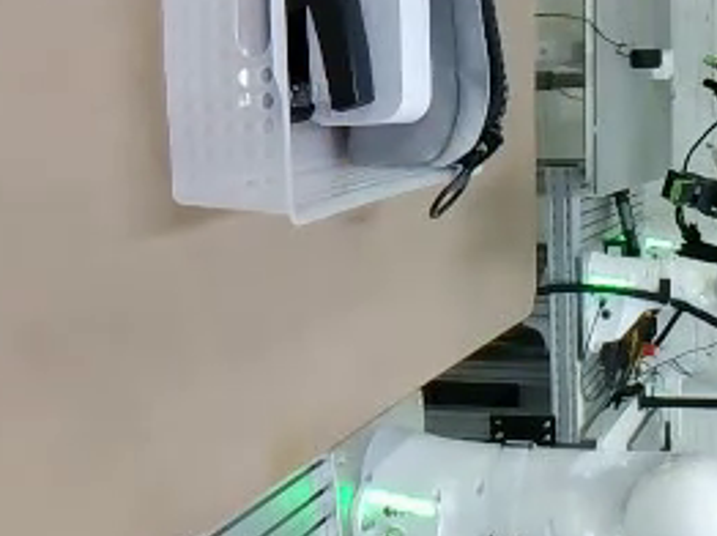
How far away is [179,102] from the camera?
0.490 metres

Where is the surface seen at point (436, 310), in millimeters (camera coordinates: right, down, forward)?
(66, 36, 839)

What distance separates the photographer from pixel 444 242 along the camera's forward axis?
2.795 feet

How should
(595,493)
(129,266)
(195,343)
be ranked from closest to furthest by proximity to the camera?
(129,266) < (195,343) < (595,493)

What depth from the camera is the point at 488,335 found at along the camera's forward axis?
963 mm

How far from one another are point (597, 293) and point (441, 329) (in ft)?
4.463

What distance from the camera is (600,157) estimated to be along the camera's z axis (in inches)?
77.02

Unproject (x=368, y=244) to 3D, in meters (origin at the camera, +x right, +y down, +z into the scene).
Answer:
(0.006, -0.017, 0.709)

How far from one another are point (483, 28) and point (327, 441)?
0.290 m

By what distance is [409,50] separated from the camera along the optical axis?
0.583 metres

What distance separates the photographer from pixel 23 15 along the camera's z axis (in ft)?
1.296

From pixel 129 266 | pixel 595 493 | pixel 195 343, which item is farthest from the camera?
pixel 595 493

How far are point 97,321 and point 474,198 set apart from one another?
52.8 cm

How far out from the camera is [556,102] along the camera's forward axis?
6.337 ft

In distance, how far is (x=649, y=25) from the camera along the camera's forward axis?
7.739 ft

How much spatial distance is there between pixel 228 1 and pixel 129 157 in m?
0.087

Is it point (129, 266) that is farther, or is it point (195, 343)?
point (195, 343)

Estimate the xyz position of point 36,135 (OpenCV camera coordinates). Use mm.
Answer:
(-138, -57, 409)

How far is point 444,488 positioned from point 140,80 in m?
0.652

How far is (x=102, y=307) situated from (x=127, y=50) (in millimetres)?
121

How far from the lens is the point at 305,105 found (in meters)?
0.605
